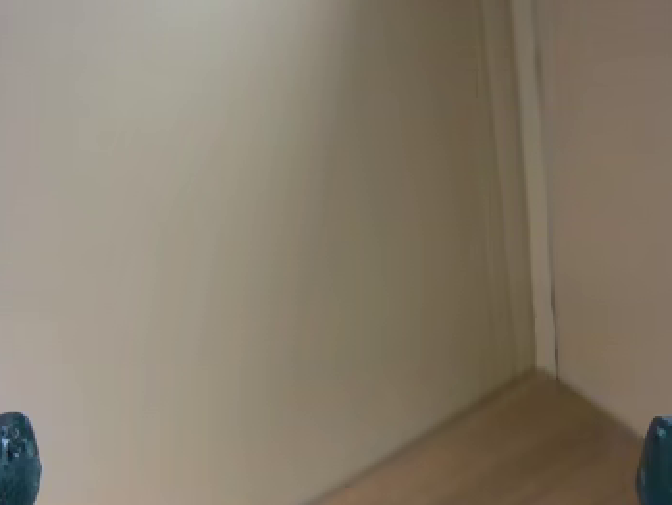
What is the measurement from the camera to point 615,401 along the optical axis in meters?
0.70

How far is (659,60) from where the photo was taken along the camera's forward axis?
1.591 ft

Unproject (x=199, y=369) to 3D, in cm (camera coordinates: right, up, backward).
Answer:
(-12.6, -10.7, -58.4)

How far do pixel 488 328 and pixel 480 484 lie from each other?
0.568 feet

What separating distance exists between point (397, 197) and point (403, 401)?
24.7 cm

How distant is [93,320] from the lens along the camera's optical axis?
20.46 inches

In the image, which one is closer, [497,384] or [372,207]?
[372,207]

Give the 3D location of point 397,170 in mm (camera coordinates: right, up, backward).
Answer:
(61, 81, -611)

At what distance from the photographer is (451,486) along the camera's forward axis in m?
0.70

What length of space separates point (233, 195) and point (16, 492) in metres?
0.46

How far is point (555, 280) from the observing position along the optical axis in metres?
0.71

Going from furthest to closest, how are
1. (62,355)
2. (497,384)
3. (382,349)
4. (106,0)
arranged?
(497,384), (382,349), (62,355), (106,0)

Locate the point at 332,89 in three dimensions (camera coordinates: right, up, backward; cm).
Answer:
(-0.3, 14.5, -54.8)

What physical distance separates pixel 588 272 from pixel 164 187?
44.0 cm

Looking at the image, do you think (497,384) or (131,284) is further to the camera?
(497,384)

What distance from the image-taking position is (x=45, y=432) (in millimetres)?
535

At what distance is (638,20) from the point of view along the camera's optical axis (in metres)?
0.49

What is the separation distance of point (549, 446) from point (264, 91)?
504 millimetres

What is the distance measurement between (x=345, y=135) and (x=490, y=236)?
0.743 ft

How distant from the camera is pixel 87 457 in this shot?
1.842 feet

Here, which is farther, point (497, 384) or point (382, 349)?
point (497, 384)

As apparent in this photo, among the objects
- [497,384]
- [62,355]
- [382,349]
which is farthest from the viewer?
[497,384]

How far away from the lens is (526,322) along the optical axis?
77.8 centimetres
